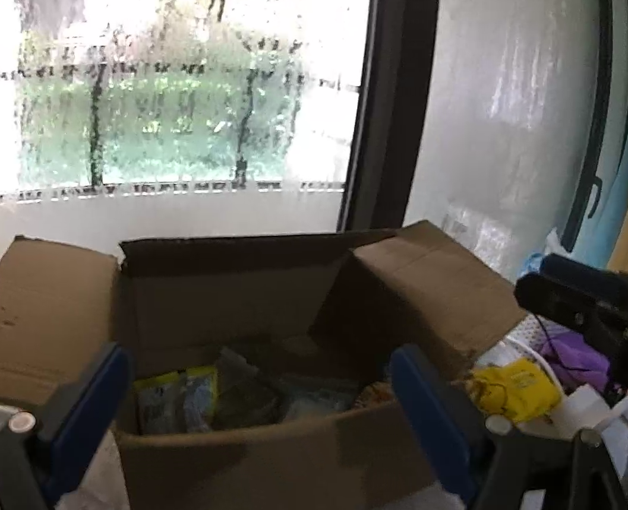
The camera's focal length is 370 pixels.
the point at (400,508) depth value:
276 mm
camera distance difference the point at (292,368) vs the point at (51,125):
142 mm
viewer distance to the point at (370,16):
398 mm
depth reading for the point at (157,298):
375 mm
the point at (417,327) z-depth:
346 mm
camera-to-point at (314,323) distance:
490 mm
estimated 3D distance, the point at (314,323) to the point at (292,368):
81 mm
